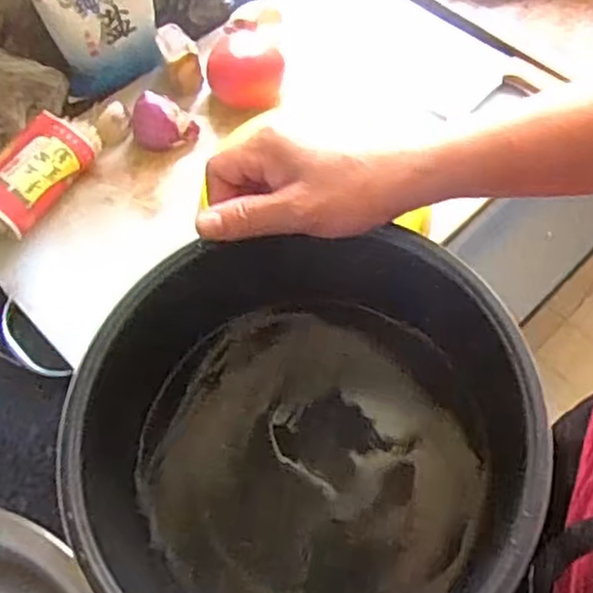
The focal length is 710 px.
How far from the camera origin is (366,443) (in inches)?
18.08

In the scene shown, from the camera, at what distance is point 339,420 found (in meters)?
0.46

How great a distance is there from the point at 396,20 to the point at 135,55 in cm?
27.5

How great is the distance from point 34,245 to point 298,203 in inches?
13.65

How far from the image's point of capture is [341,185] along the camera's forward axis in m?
0.35

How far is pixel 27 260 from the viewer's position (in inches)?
24.12

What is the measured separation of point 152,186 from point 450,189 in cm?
36.2

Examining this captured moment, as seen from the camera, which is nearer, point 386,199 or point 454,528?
point 386,199

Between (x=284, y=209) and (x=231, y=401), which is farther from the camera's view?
(x=231, y=401)

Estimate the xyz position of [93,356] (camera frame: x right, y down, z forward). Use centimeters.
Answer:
(-10.3, 3.0, 36.9)

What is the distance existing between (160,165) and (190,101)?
3.31 inches

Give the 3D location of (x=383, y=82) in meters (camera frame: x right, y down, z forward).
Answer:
(0.088, -0.216, 0.705)

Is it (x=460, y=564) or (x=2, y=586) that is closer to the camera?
(x=460, y=564)

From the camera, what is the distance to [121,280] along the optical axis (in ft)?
1.99

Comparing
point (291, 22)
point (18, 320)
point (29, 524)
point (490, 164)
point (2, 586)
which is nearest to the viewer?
point (490, 164)

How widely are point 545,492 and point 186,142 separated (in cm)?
47.1

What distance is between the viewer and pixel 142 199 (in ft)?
2.12

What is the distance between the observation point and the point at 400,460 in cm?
45.5

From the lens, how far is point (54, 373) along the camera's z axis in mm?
569

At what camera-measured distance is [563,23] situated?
729mm

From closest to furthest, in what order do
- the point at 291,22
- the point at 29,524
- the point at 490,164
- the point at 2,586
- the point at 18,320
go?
the point at 490,164, the point at 29,524, the point at 2,586, the point at 18,320, the point at 291,22

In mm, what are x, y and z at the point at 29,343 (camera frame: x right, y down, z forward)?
(-215, 37, 585)

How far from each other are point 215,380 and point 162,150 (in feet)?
0.97
